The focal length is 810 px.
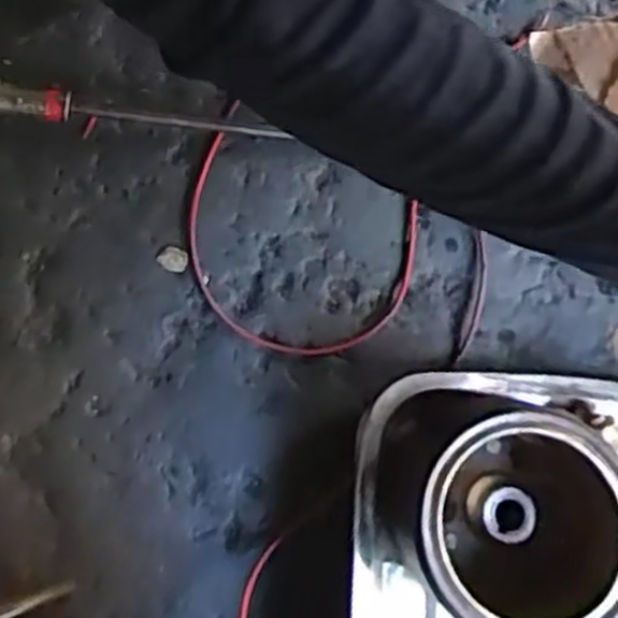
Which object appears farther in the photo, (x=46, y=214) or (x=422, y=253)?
(x=422, y=253)

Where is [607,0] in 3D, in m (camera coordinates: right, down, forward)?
(0.179, -0.188, 0.510)

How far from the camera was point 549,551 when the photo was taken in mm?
474

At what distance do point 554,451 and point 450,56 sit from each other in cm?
26.4

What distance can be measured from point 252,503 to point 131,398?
8.5 cm

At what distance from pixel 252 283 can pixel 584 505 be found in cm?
20.1

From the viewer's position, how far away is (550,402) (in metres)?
0.49

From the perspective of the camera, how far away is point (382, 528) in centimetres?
46.3

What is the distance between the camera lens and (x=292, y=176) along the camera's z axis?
0.47 metres

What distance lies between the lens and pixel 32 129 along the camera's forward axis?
43.7 cm

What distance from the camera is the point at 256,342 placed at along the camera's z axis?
466 millimetres

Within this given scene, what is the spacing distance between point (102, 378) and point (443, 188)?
23.4 centimetres

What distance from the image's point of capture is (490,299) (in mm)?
492

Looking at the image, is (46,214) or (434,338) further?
(434,338)

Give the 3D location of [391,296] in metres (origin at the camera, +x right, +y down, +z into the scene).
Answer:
(0.044, -0.010, 0.484)

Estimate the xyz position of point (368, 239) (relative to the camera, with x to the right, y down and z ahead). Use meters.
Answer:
(0.032, -0.041, 0.481)

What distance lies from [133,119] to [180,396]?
157mm

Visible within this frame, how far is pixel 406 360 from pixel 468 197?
0.20 meters

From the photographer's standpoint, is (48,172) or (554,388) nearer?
(48,172)

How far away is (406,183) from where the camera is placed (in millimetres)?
302

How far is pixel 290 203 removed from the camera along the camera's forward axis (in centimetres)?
46.8
